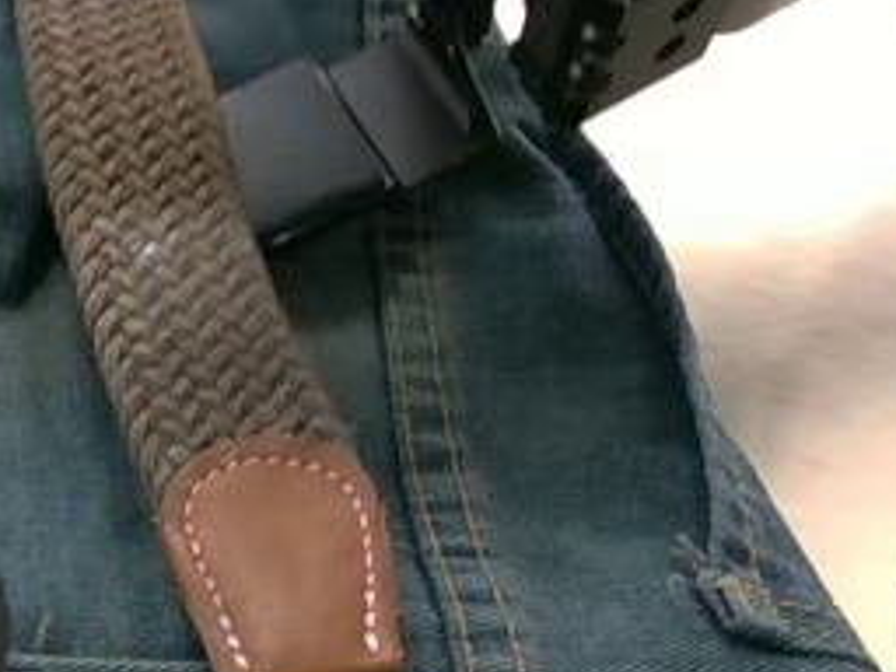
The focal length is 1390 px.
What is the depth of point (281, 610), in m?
0.179
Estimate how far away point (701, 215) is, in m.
0.294
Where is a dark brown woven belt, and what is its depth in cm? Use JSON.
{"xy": [264, 498], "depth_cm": 18.7}
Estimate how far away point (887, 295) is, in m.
0.287
